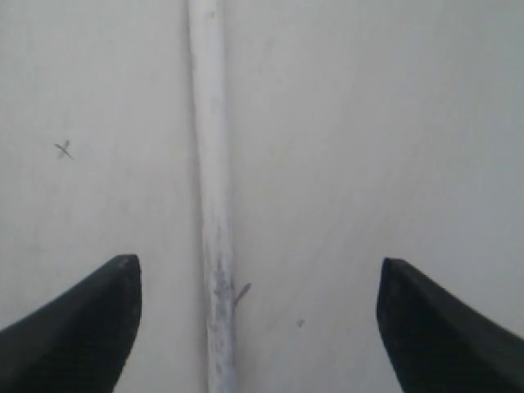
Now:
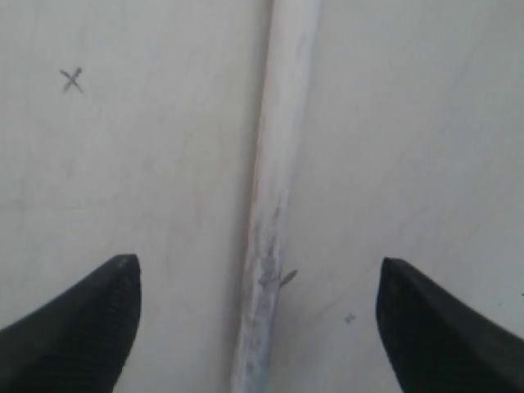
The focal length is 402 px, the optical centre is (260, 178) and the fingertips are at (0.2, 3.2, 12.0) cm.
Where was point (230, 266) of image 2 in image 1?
[194, 283]
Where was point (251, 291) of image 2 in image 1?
[210, 301]
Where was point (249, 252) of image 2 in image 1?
[204, 269]
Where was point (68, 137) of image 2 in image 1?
[63, 192]
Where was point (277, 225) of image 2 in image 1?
[222, 243]
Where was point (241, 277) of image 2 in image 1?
[204, 292]
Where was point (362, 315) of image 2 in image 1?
[311, 319]
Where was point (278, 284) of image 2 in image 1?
[233, 294]
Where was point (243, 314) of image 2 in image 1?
[207, 323]
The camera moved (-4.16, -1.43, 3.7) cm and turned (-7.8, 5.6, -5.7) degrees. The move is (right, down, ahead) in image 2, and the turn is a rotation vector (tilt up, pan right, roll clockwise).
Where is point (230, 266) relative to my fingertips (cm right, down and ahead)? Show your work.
Match in image 1: (194, 283)
Lens distortion: small
With the camera's turn undone = (194, 283) rotated by (7.8, -5.6, 5.7) degrees = (148, 219)
Disparity in x = 148 - 230 = -82 px
Pixels from centre = 148 - 260 = -112 px
Depth = (focal length * move right - pixels from centre * move ahead) / disparity = (402 * (-4.16) - (-112) * 3.7) / (-82) = (-1672.32 - (-414.4)) / (-82) = -1257.92 / (-82) = 15.3 cm
Right of the camera = (x - centre x) * depth / focal length = (230 - 260) * 15.3 / 402 = -1.1 cm
Down from the camera = (y - centre y) * depth / focal length = (266 - 178) * 15.3 / 402 = 3.3 cm
From the fingertips = (right, down, depth) - fingertips = (-1.1, 3.3, 15.3) - (0.2, 3.2, 12.0) = (-1.3, 0.1, 3.3) cm
Between the fingers? no
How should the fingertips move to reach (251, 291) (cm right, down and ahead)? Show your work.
Match in image 1: (210, 301)
Lens distortion: small
With the camera's turn undone = (210, 301) rotated by (7.8, -5.6, 5.7) degrees = (162, 238)
Disparity in x = 162 - 251 = -89 px
Pixels from centre = 162 - 260 = -98 px
Depth = (focal length * move right - pixels from centre * move ahead) / disparity = (402 * (-4.16) - (-98) * 3.7) / (-89) = (-1672.32 - (-362.6)) / (-89) = -1309.72 / (-89) = 14.7 cm
Right of the camera = (x - centre x) * depth / focal length = (251 - 260) * 14.7 / 402 = -0.3 cm
Down from the camera = (y - centre y) * depth / focal length = (291 - 178) * 14.7 / 402 = 4.1 cm
From the fingertips = (right, down, depth) - fingertips = (-0.3, 4.1, 14.7) - (0.2, 3.2, 12.0) = (-0.5, 0.9, 2.7) cm
Between the fingers? no
